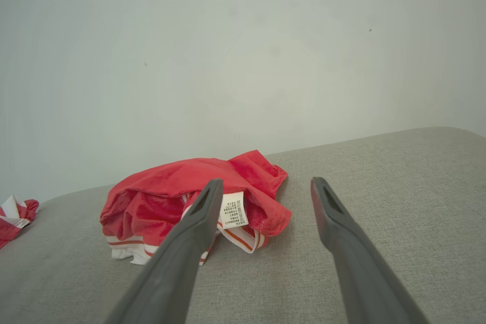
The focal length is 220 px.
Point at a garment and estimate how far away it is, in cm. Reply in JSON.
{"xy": [149, 200], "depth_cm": 22.6}
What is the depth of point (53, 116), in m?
0.630
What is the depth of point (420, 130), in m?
0.458
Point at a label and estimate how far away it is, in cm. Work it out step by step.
Pixel: (233, 215)
Opposite edges: (230, 193), (235, 227)
Apparent size = sqrt((235 - 230)**2 + (227 - 193)**2) = 34 px
Actual size ~ 3.1 cm
Depth = focal length * actual size / apparent size = 220 * 3.1 / 34 = 20.1 cm
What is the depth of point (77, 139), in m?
0.661
